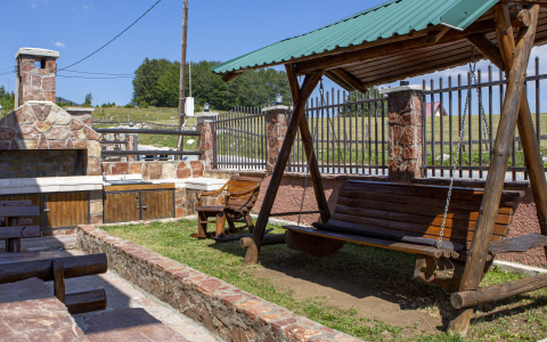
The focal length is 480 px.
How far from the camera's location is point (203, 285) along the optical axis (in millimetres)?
4221

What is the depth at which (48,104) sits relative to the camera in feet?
28.9

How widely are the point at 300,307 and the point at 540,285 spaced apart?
187cm

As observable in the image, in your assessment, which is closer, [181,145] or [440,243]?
[440,243]

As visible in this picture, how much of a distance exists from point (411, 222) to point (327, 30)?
7.68 feet

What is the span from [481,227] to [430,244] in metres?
0.52

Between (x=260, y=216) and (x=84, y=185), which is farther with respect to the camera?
(x=84, y=185)

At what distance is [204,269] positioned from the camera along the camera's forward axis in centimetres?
535

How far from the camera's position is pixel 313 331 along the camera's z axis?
10.3 feet

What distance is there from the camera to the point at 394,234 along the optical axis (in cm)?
452

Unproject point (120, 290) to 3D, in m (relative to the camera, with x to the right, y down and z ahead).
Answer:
(-1.74, 1.35, 5.45)

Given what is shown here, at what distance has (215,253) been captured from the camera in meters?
6.23

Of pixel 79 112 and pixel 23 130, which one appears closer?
pixel 23 130

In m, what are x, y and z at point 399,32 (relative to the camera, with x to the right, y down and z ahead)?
(0.94, -1.04, 3.66)

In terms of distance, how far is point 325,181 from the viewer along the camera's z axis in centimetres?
741

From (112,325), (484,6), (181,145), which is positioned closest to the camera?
(112,325)

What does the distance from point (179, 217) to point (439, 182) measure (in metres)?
5.86

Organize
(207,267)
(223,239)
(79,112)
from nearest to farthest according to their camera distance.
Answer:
(207,267), (223,239), (79,112)

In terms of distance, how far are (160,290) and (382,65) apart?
11.8ft

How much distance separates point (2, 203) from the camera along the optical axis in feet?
16.7

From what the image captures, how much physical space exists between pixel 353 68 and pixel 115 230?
4.84 m

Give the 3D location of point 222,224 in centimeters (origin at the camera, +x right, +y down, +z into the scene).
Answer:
(-75, 78, 714)

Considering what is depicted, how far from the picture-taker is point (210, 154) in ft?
36.2
